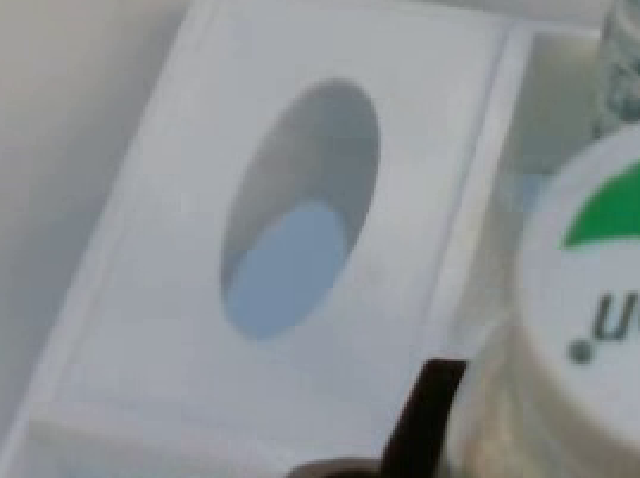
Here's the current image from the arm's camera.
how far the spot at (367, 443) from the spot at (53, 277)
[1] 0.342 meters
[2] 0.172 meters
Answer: [2] 0.172 meters
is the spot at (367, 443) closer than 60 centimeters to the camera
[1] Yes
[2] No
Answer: [1] Yes
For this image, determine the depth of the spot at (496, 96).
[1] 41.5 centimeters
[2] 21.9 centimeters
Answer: [1] 41.5 centimeters
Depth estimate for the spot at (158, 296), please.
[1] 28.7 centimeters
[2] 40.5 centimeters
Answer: [2] 40.5 centimeters
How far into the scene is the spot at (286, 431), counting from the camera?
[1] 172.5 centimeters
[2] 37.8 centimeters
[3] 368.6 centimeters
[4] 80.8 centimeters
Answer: [2] 37.8 centimeters
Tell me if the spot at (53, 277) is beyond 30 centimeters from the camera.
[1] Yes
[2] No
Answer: [1] Yes
